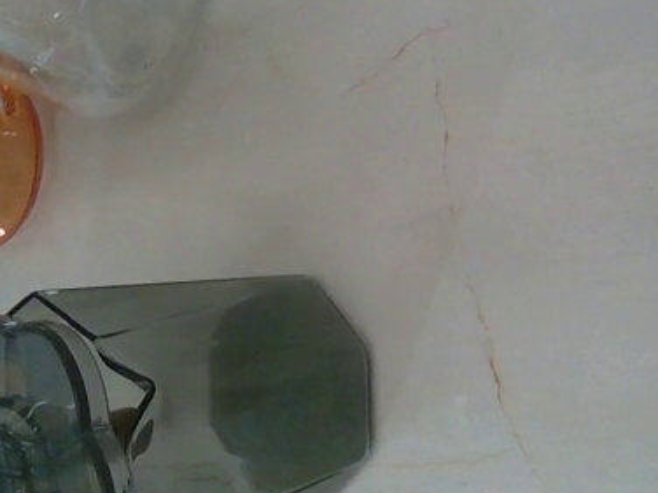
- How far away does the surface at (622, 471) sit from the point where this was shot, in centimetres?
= 17.7
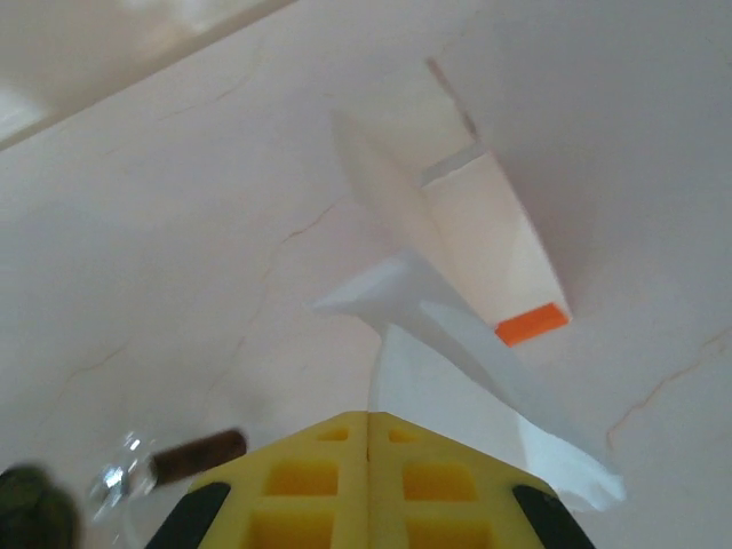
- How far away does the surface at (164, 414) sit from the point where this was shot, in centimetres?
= 37.0
